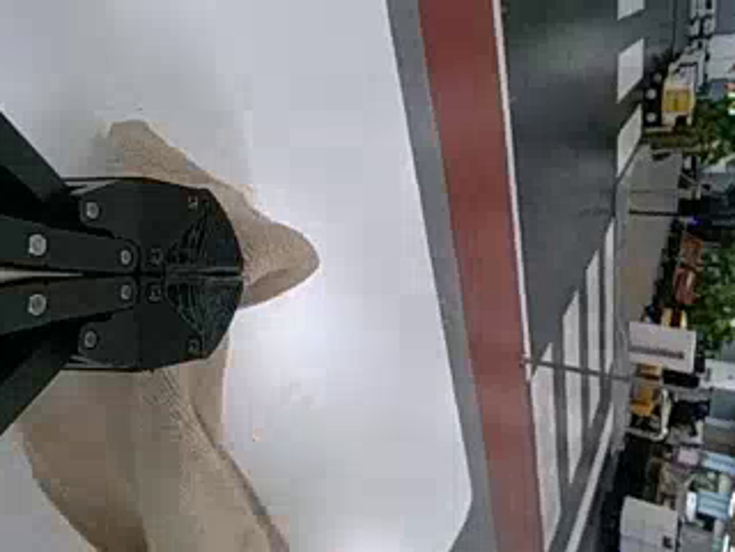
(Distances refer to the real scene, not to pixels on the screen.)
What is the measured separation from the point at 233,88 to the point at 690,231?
14.129 metres

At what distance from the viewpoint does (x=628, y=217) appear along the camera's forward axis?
664.5 cm

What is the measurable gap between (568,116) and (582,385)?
9.468 feet

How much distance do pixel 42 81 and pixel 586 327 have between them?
18.499 feet

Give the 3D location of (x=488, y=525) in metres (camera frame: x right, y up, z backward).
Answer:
(0.842, -1.737, -3.396)

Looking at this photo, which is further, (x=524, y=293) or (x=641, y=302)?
(x=641, y=302)

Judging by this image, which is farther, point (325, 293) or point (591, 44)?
point (591, 44)

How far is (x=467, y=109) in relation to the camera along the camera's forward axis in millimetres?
2569

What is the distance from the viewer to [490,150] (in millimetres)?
2857

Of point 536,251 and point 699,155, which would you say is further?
point 699,155

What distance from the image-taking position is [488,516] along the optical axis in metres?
3.381

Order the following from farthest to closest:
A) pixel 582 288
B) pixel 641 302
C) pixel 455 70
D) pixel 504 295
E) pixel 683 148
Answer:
pixel 641 302 → pixel 683 148 → pixel 582 288 → pixel 504 295 → pixel 455 70

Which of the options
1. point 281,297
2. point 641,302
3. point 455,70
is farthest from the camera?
point 641,302

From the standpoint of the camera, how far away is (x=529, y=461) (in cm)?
403.3

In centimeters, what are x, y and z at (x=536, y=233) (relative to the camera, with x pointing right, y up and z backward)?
(127.9, 32.2, -366.8)

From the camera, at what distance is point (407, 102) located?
210.6 cm

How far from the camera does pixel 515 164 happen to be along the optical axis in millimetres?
3202

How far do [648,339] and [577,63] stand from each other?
4.427 metres

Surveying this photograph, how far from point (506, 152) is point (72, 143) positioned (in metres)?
2.991

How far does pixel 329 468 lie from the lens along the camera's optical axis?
0.592m

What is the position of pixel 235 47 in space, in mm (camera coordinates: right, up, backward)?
(-112, 196, -434)

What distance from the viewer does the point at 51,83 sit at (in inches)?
13.20

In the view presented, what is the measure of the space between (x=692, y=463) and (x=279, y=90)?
31.801 feet
